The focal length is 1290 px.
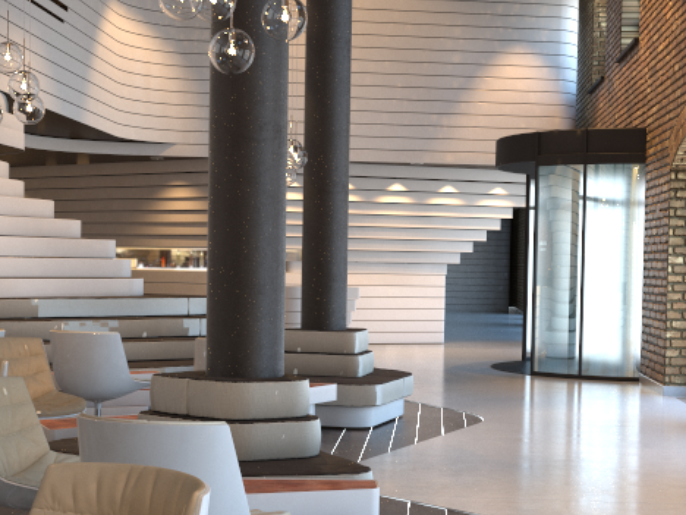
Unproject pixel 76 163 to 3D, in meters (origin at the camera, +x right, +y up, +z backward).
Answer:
(-4.09, 1.44, -19.88)

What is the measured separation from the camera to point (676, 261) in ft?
41.7

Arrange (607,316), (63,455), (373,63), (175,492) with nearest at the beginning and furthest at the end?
1. (175,492)
2. (63,455)
3. (607,316)
4. (373,63)

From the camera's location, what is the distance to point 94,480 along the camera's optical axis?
10.2 ft

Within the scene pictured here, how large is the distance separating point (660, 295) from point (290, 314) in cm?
661

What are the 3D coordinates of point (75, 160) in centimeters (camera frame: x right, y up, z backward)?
(-399, 144, -1929)

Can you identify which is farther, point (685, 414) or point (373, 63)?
point (373, 63)

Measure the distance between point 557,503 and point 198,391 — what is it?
6.98 ft

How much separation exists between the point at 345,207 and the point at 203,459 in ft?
21.8

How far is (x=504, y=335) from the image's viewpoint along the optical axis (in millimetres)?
23277

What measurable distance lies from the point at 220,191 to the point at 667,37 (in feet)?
27.2

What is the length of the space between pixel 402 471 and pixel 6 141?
6.52 meters

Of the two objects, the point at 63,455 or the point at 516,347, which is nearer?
the point at 63,455

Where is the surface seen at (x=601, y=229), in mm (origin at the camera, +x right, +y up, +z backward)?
(2850, 300, -14342)

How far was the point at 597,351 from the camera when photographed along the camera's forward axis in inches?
565

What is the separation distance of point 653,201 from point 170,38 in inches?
299

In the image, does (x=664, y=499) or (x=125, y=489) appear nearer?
(x=125, y=489)

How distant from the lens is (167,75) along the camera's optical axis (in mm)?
18069

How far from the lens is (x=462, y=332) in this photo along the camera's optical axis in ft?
78.8

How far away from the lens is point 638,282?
14.2m

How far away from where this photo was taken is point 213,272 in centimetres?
608

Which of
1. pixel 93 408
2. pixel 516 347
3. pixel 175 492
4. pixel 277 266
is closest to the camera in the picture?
pixel 175 492

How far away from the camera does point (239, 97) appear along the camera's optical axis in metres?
6.01
